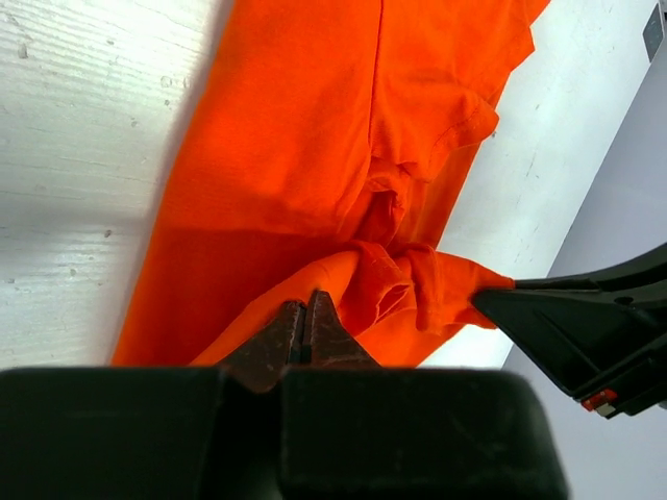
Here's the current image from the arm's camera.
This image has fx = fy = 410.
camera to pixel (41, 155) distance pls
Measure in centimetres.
12.9
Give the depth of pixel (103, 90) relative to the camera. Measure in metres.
0.133
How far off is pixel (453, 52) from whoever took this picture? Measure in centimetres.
23.2
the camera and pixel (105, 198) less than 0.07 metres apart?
nope
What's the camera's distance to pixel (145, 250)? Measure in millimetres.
168
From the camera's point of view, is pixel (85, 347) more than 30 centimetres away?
nope
